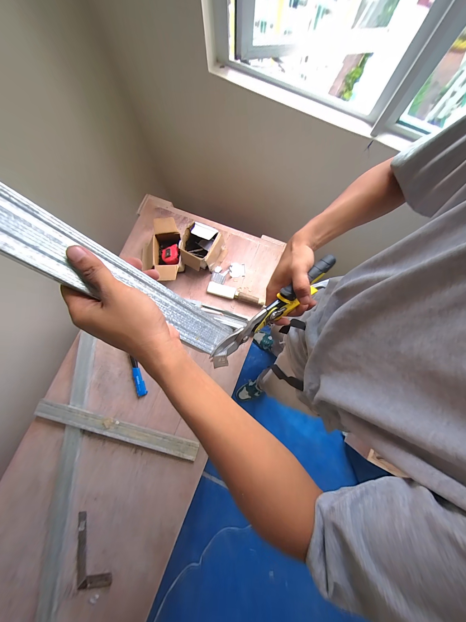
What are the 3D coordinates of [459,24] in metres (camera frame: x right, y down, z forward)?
(0.387, -0.490, 0.354)

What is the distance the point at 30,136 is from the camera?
1.156 m

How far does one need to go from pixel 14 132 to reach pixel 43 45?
0.477 metres

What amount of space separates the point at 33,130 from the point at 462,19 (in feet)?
5.741

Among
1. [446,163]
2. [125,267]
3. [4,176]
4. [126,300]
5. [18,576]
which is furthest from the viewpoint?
[4,176]

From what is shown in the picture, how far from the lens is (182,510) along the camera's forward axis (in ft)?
2.211

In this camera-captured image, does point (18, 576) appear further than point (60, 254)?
Yes

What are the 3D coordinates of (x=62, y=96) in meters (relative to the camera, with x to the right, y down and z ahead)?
(-0.892, -1.120, 1.083)

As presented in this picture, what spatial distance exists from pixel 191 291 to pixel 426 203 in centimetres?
65.7

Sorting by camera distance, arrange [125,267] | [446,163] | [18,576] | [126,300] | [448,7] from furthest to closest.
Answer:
[18,576], [448,7], [446,163], [125,267], [126,300]

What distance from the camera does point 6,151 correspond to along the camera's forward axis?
1171mm

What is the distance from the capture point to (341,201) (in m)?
0.348

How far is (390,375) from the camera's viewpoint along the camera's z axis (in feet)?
0.896

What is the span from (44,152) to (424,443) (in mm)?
2020

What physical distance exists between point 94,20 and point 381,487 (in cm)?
138.3

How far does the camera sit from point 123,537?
0.641 m

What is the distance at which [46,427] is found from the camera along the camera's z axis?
0.711m

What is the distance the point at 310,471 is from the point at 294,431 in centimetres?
20.5

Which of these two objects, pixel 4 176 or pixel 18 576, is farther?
pixel 4 176

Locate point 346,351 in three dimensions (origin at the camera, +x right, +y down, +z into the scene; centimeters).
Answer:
(19.5, 6.9, 35.6)

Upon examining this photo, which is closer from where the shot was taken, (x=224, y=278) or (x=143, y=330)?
(x=143, y=330)

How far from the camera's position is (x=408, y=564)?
0.488ft

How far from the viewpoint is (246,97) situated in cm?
64.3
